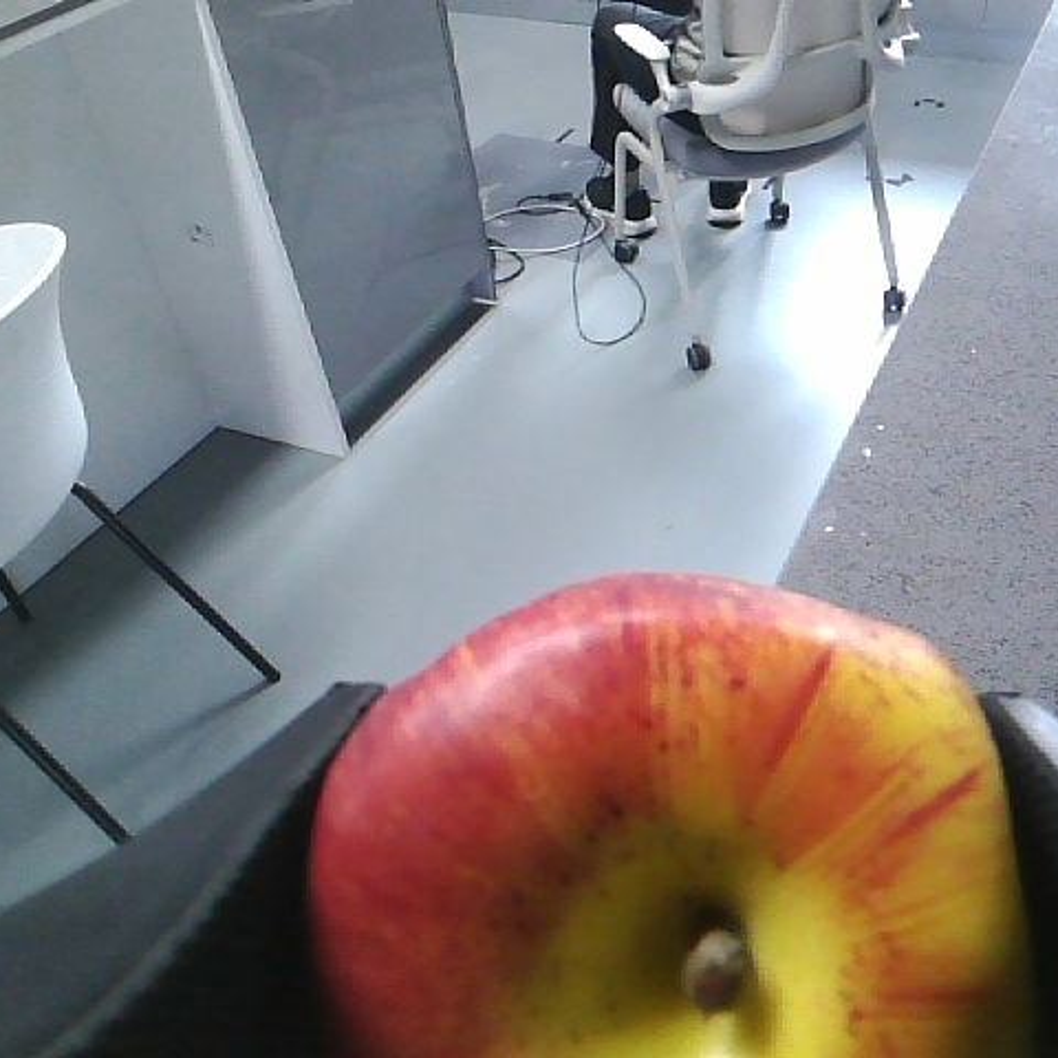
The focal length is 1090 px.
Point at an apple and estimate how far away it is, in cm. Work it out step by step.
Position in the image: (679, 814)
Edge pixels: (316, 815), (1008, 815)
Span in pixels = 1008 - 316 = 692 px
True span ≈ 6.0 cm
Depth = focal length * true span / span in pixels = 1090 * 6.0 / 692 = 9.5 cm
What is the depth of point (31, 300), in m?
1.188
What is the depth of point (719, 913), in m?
0.095
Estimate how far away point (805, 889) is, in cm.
9.1
